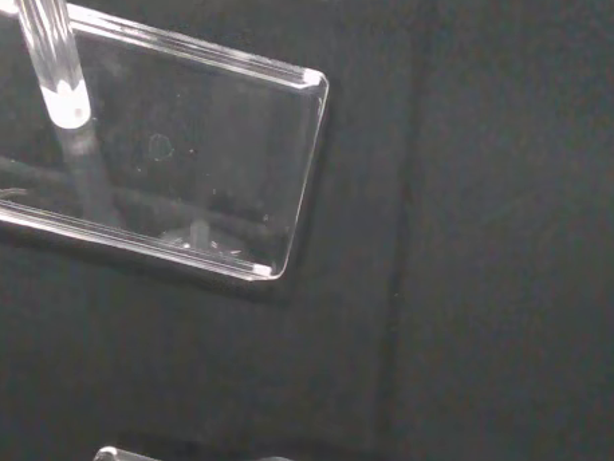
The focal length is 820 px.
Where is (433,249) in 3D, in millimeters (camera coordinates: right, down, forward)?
(53, 8, 341)

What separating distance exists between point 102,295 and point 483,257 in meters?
0.156

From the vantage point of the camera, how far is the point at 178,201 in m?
0.330

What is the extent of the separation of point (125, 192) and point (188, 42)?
7.5cm

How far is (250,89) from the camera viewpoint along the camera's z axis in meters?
0.352

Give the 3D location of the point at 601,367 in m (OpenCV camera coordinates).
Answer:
(0.119, 0.056, 0.335)

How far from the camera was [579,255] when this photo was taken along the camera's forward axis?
351 millimetres

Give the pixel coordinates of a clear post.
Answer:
(54,54)

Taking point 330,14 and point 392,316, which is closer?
point 392,316

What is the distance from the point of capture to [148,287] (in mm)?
317

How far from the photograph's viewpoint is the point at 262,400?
1.017ft

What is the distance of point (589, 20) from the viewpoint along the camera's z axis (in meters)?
0.393

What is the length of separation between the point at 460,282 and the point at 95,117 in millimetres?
165

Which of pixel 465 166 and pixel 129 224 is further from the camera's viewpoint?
pixel 465 166

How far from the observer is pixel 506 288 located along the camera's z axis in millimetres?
340

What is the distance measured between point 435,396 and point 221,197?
0.381 feet

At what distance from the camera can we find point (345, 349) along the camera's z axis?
32.1cm

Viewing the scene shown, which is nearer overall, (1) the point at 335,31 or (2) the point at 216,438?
(2) the point at 216,438
